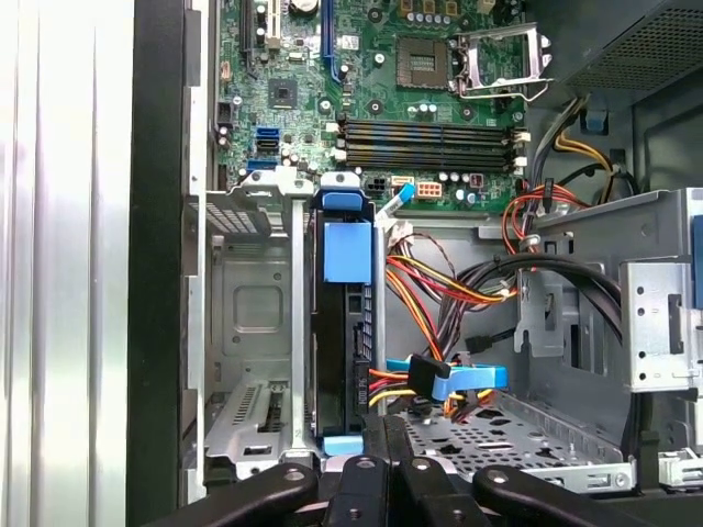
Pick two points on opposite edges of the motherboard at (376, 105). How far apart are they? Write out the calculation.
Real span ~ 24.7 cm
Opposite edges: (216, 105), (524, 105)
Span in pixels = 524 - 216 = 308 px
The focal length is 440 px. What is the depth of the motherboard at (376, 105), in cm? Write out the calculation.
Distance from the camera = focal length * real span / span in pixels = 440 * 24.7 / 308 = 35.3 cm
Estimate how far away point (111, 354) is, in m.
0.328
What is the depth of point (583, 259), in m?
0.289
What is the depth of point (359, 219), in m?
0.202
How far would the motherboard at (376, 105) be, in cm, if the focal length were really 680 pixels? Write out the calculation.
Distance from the camera = focal length * real span / span in pixels = 680 * 24.7 / 308 = 54.5 cm
